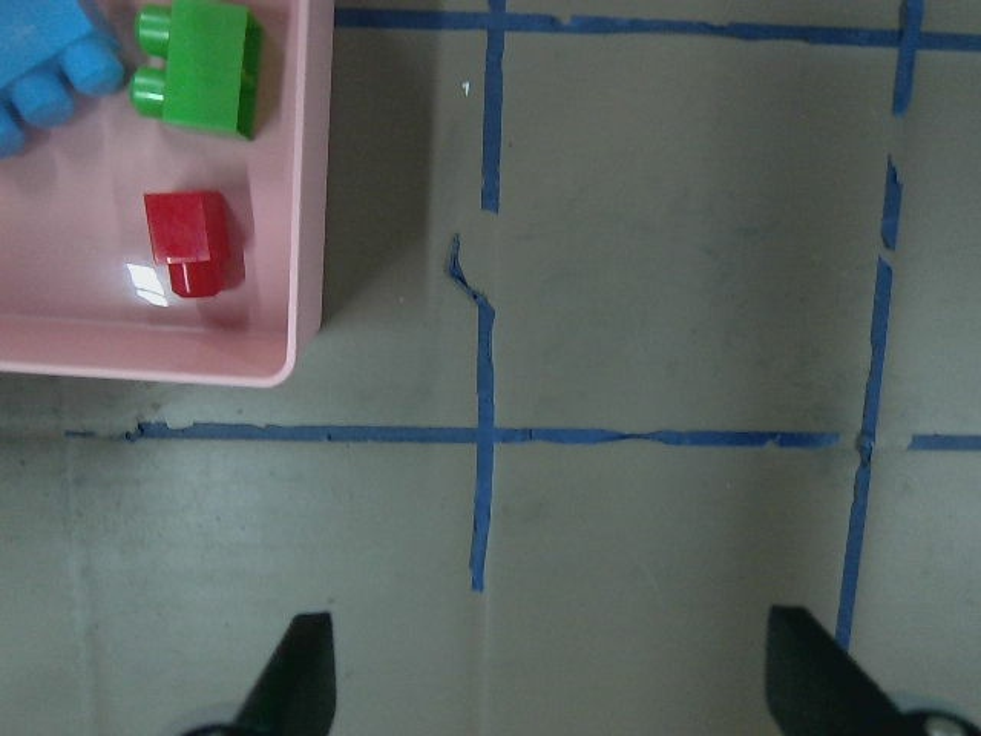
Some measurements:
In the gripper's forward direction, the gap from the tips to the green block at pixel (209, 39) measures 22.1 cm.
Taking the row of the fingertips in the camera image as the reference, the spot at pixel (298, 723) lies below it.
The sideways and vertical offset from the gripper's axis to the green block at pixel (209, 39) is 15.8 cm left and 20.7 cm up.
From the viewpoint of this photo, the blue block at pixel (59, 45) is 35.5 cm away.
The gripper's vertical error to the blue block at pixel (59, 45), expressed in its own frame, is 20.3 cm up.
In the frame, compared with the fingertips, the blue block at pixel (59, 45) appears higher.
